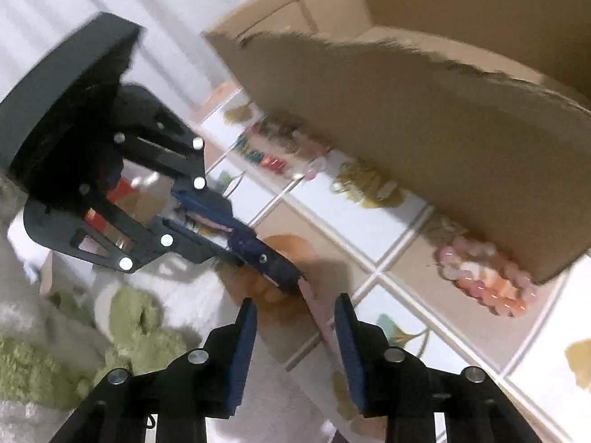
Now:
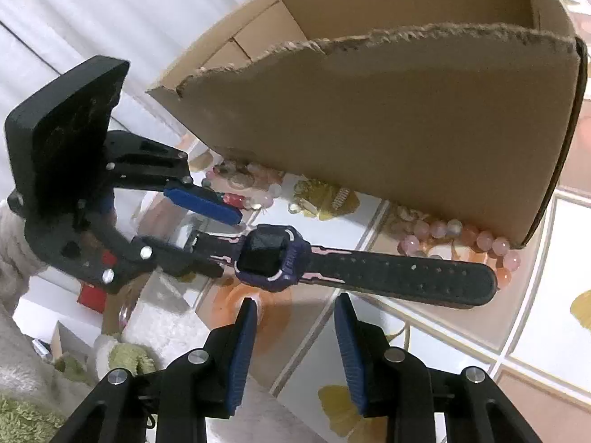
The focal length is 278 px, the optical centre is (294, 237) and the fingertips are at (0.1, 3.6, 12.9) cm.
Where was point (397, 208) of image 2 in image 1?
[440, 215]
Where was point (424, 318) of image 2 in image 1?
[443, 326]
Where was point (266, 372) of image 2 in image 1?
[283, 346]
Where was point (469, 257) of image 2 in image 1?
[494, 281]
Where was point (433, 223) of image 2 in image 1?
[471, 240]
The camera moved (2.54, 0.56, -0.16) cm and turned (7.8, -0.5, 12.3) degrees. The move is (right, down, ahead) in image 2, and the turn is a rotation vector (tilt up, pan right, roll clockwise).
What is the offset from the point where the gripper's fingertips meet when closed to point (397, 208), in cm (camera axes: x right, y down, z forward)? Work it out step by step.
Match in image 1: (440, 215)
Lens distortion: too large to triangulate
Depth ≈ 14.4 cm
Right of the camera ≈ 5.7 cm
Down from the camera ≈ -1.6 cm
Offset = (right, down, depth) - fingertips = (5.7, -1.6, 14.4) - (0.1, 3.6, 12.9) = (5.6, -5.2, 1.5) cm
Between the fingers? no
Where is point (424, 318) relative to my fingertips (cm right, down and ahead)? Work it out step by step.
Match in image 1: (443, 326)
Lens distortion: too large to triangulate
Depth ≈ 11.5 cm
Right of the camera ≈ 6.1 cm
Down from the camera ≈ 3.8 cm
Offset = (right, down, depth) - fingertips = (6.1, 3.8, 11.5) - (0.1, 3.6, 12.9) = (6.0, 0.2, -1.4) cm
Between the fingers? no
